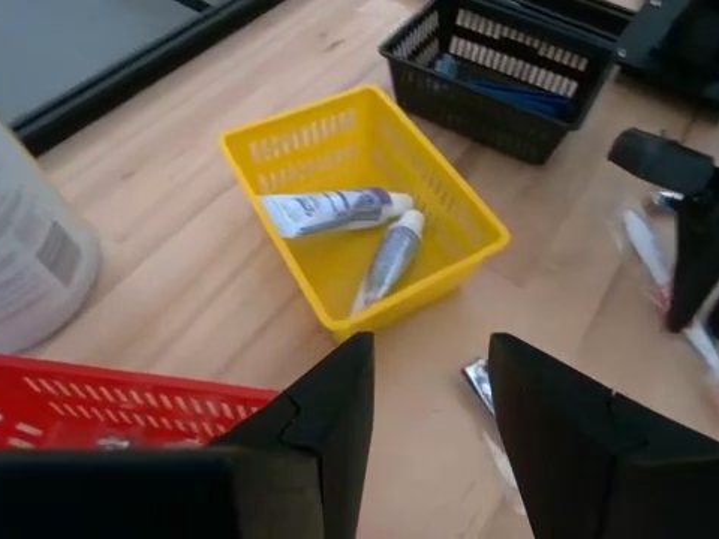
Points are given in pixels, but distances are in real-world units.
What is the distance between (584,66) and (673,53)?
93 mm

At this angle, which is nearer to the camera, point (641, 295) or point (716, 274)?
point (716, 274)

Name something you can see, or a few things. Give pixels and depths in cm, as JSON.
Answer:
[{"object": "yellow bin", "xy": [357, 117], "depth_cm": 33.3}]

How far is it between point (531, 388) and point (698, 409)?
252 mm

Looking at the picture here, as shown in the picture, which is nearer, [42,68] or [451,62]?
[451,62]

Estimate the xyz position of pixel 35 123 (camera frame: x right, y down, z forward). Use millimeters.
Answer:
(-231, -104, 360)

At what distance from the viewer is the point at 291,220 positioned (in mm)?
278

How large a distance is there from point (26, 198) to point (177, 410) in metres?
0.13

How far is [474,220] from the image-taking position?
0.902ft

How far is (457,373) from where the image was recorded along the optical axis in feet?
0.90

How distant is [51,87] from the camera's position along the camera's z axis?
1683 mm

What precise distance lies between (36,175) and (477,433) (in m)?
0.26

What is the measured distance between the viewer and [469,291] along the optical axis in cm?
30.3

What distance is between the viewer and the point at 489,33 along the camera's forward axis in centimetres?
40.6

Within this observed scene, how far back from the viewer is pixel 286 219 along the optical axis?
0.913ft

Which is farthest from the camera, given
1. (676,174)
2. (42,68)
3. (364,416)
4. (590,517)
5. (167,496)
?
(42,68)

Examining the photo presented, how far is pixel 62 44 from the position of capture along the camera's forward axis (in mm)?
1814

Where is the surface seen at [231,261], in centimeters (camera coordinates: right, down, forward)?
(-8.1, -0.5, 31.5)
